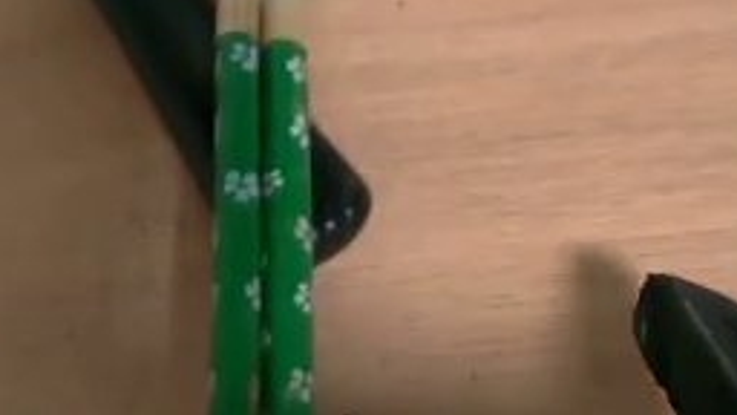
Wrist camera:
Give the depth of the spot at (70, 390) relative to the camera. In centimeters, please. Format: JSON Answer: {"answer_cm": 13.7}
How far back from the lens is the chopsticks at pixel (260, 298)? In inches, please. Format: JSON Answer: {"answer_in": 5.4}
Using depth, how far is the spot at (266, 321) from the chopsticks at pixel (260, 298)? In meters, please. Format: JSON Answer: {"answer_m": 0.004}
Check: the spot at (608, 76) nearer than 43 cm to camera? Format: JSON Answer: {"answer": true}
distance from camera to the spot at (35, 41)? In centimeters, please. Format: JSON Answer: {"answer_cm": 16.6}
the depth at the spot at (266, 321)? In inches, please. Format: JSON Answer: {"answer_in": 5.3}
